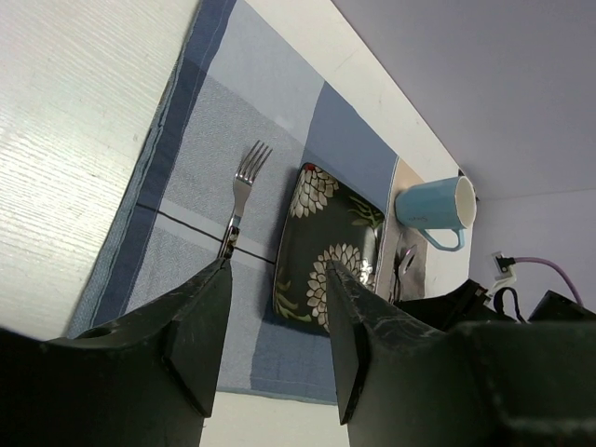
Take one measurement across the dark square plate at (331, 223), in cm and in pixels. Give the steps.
Real size ~ 19.6 cm
Opposite edges: (313, 331), (345, 185)
Apparent size = sqrt((345 - 313)**2 + (331 - 185)**2) = 149 px
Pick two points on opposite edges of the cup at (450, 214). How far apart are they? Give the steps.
Real size ~ 11.4 cm
Opposite edges: (404, 224), (476, 210)
Apparent size = sqrt((476 - 404)**2 + (224 - 210)**2) = 73 px
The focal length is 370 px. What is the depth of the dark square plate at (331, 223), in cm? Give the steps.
Depth = focal length * real size / apparent size = 370 * 19.6 / 149 = 48.7 cm
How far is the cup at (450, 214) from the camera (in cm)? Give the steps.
Depth = focal length * real size / apparent size = 370 * 11.4 / 73 = 57.8 cm
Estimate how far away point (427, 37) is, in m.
0.56
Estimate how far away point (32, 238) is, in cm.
27.1
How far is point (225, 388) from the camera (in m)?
0.37
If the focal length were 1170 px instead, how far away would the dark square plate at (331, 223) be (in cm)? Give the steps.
Depth = focal length * real size / apparent size = 1170 * 19.6 / 149 = 153.9 cm
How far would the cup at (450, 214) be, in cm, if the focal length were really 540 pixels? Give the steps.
Depth = focal length * real size / apparent size = 540 * 11.4 / 73 = 84.3 cm
